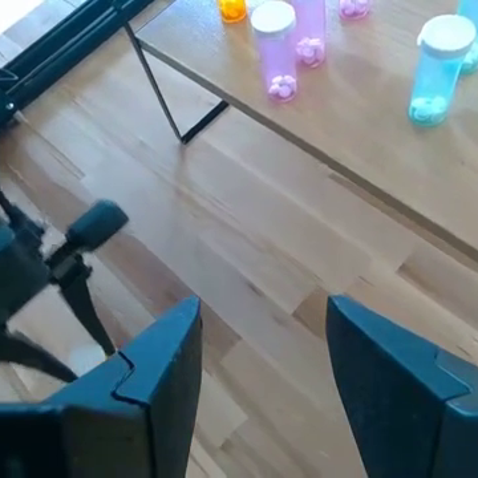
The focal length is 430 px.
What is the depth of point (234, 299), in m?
0.407
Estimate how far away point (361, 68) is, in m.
0.308
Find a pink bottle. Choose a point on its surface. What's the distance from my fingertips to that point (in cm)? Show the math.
Where the fingertips would meet: at (271, 313), depth ≈ 10.9 cm
Pink bottle: at (279, 73), depth ≈ 29.1 cm
Ahead = object depth − fingertip depth = 29.1 − 10.9 = 18.2 cm
Right of the fingertips ≈ 2.3 cm
Down from the fingertips ≈ -13.1 cm
Distance = √(ahead² + right² + down²) = √(18.2² + 2.3² + (-13.1)²) = 22.5 cm
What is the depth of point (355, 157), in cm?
27.4
